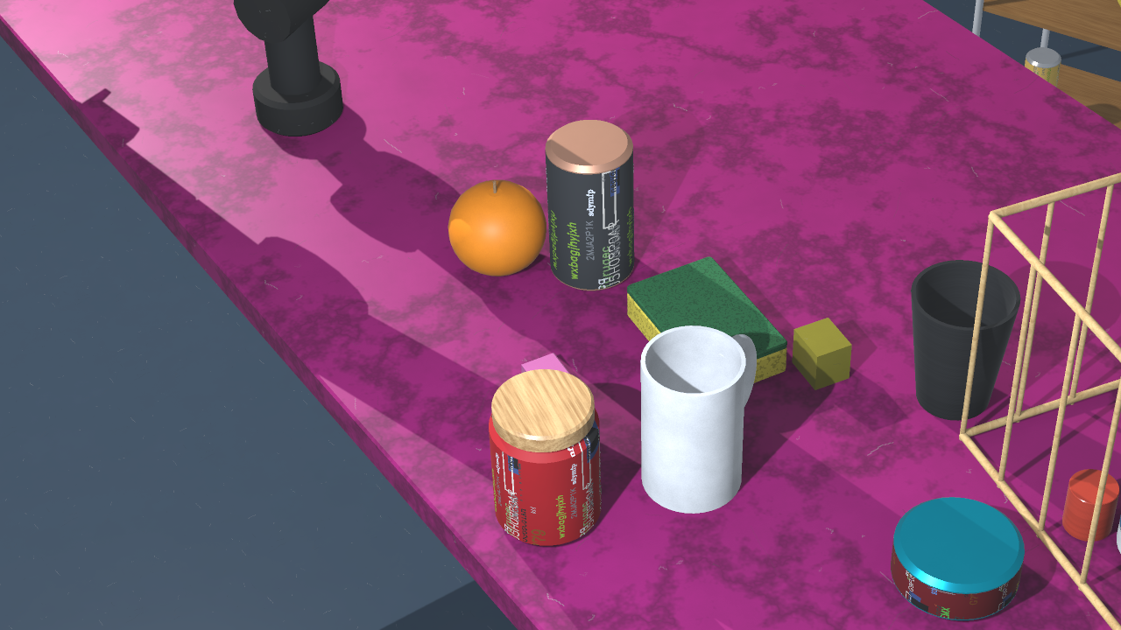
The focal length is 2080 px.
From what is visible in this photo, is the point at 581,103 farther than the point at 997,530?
Yes

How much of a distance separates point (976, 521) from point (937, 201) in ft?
1.275

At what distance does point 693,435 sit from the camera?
1390 mm

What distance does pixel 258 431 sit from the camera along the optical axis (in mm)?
2821

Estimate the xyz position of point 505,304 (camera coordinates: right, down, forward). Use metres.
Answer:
(-0.042, -0.008, 1.612)

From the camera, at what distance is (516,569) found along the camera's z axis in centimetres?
140.7

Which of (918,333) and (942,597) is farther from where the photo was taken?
(918,333)

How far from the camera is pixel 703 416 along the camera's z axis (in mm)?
1379

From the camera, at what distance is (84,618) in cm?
258.2

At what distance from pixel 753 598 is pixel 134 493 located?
152.5 cm

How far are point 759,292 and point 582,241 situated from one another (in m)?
0.145

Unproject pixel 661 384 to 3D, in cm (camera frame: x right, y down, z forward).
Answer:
(7.0, 4.8, 144.2)

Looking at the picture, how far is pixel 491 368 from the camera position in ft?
5.109

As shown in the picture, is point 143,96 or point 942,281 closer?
point 942,281

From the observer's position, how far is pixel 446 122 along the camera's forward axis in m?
1.794

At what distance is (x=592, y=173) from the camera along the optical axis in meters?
1.540

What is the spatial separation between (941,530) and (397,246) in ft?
1.711
